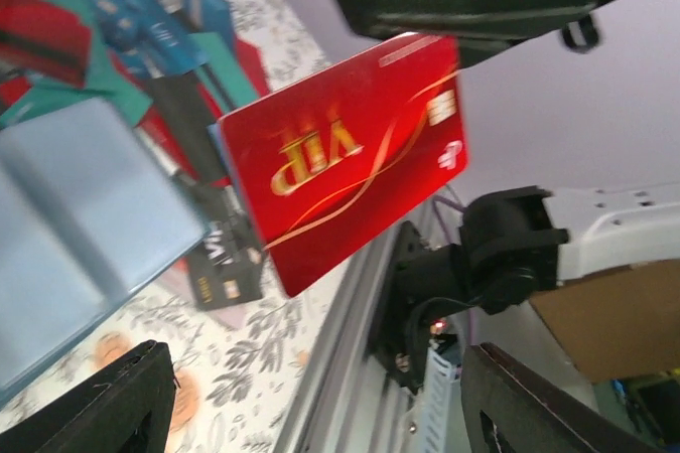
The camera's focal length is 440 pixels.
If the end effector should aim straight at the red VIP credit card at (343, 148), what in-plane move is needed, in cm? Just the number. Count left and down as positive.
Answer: -0.6, -3.7
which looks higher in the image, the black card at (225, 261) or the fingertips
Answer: The black card at (225, 261)
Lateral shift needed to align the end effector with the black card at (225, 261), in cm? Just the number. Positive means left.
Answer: 6.0
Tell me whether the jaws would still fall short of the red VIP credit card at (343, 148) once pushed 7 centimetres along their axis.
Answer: No
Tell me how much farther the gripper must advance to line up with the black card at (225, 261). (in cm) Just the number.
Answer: 17.2
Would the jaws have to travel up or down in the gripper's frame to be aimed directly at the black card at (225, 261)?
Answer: down
